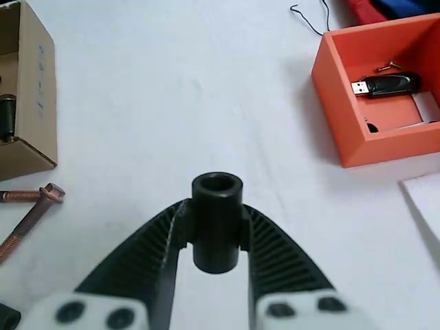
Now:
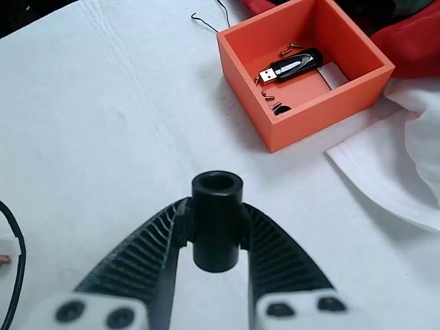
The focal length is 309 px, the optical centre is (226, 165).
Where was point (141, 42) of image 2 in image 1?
[234, 21]
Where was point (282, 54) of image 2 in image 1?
[378, 70]
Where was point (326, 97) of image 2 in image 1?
[428, 127]
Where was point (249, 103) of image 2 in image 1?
[337, 111]
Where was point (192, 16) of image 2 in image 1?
[292, 8]
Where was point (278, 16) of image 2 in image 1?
[391, 30]
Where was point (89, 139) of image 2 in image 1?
[162, 104]
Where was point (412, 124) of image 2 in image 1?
out of view
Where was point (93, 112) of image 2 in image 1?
[172, 78]
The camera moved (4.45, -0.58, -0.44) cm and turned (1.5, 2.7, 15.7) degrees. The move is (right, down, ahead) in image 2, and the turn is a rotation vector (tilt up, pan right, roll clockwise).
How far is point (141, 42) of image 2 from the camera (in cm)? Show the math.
Same point in image 1: (234, 21)
Lens distortion: small
Without the rotation = (234, 21) rotated by (-1.5, -2.7, -15.7) degrees = (182, 35)
Disparity in x = 182 − 141 = 41 px
Pixels from centre = 182 − 226 = -44 px
Depth = (focal length × move right − pixels from centre × move ahead) / disparity = (309 × 4.45 − (-44) × (-0.44)) / 41 = (1375.05 − 19.36) / 41 = 1355.69 / 41 = 33.1 cm
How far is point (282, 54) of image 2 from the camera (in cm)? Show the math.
Same point in image 1: (378, 70)
Lens distortion: small
Without the rotation = (378, 70) rotated by (-1.5, -2.7, -15.7) degrees = (330, 46)
Disparity in x = 330 − 282 = 48 px
Pixels from centre = 330 − 226 = 104 px
Depth = (focal length × move right − pixels from centre × move ahead) / disparity = (309 × 4.45 − 104 × (-0.44)) / 48 = (1375.05 − (-45.76)) / 48 = 1420.81 / 48 = 29.6 cm
